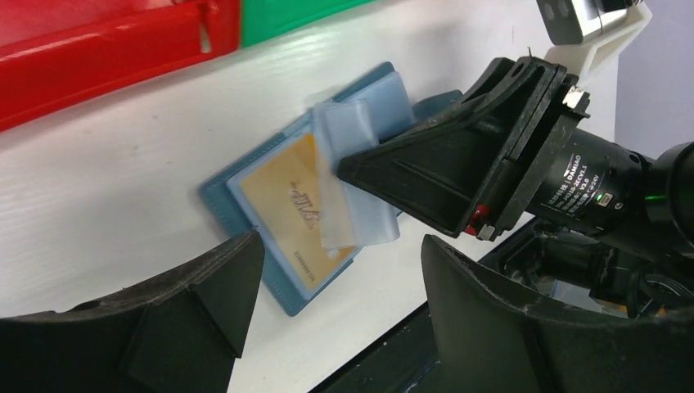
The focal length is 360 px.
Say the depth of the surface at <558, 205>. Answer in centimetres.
19.7 centimetres.
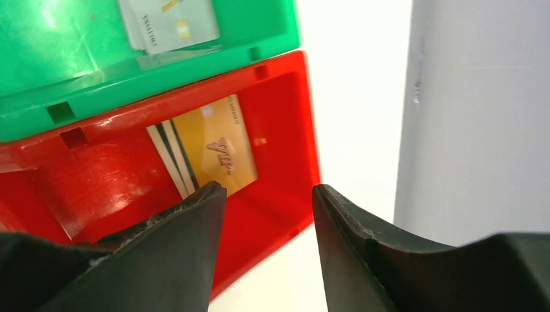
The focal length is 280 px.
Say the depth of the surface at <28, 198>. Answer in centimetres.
14.8 centimetres.
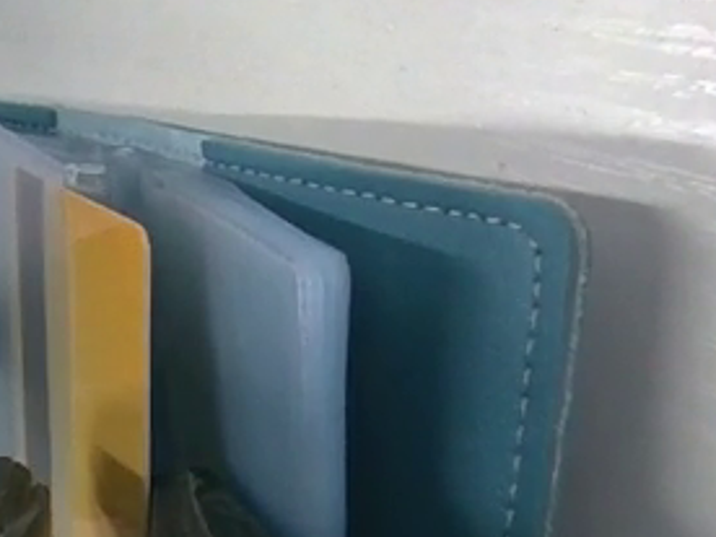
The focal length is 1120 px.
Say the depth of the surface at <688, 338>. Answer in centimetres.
12.1 centimetres.
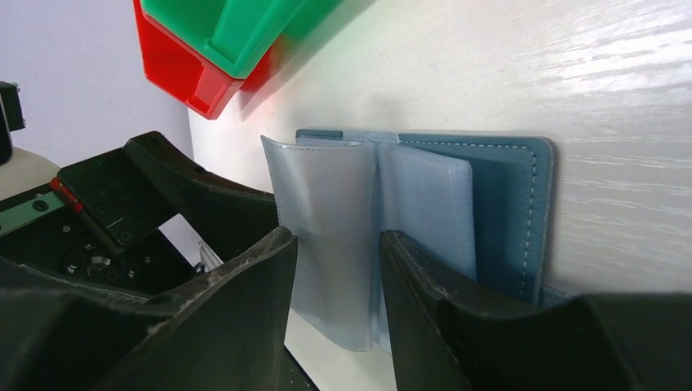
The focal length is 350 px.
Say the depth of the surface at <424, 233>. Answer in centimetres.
12.0 centimetres.
